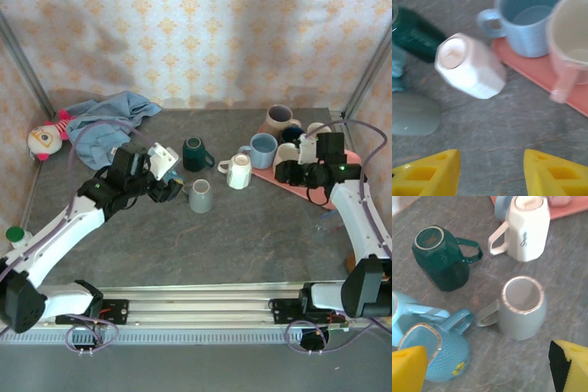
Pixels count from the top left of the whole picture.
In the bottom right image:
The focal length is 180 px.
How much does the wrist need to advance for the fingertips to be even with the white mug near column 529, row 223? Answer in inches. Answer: 9.1 inches
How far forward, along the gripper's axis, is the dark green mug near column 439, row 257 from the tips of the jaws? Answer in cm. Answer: 19.5 centimeters
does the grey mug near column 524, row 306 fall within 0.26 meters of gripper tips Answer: yep
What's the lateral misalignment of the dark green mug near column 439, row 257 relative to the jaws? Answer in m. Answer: left 0.074 meters
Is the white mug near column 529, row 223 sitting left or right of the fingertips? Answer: right
